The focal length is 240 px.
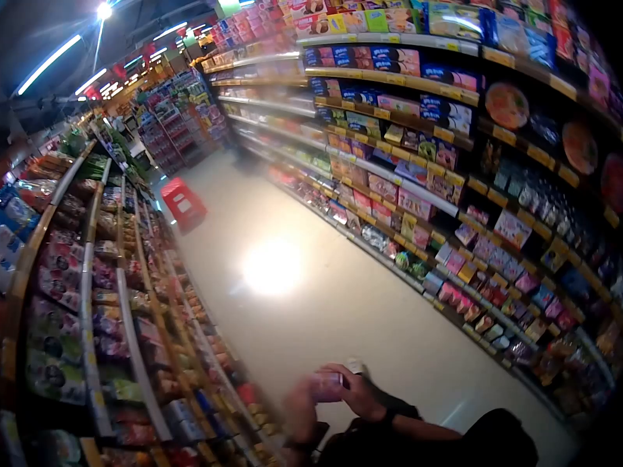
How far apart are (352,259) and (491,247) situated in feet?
3.89

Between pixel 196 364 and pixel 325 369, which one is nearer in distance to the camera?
pixel 325 369

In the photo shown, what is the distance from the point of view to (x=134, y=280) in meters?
1.00

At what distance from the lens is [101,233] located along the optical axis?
3.008ft

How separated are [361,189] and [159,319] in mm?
1360

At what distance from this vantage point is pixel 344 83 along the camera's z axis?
3.149 ft

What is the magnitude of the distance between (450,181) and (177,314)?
1608mm

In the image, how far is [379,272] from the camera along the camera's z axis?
1.76 meters

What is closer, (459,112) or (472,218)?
(459,112)

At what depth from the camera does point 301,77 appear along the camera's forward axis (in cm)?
111.8

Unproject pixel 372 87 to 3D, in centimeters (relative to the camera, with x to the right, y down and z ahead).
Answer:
(28.9, -65.2, 91.3)

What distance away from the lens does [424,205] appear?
42.81 inches

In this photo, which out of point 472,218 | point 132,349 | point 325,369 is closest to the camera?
point 325,369

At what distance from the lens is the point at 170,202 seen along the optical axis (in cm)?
224.8

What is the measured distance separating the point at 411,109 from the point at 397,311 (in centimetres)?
139.3

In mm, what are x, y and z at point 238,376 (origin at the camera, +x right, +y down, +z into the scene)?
(-434, 898, 1254)

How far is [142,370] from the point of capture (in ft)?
1.80

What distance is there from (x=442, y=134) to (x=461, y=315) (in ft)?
3.52

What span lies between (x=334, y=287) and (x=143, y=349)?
166.7cm

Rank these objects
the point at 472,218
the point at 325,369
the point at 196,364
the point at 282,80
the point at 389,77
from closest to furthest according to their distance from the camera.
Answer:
the point at 325,369
the point at 389,77
the point at 472,218
the point at 196,364
the point at 282,80

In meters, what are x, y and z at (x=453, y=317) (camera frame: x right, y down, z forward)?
(0.913, 0.520, 1.253)

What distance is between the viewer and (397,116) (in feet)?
2.81

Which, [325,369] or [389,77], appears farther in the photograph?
[389,77]
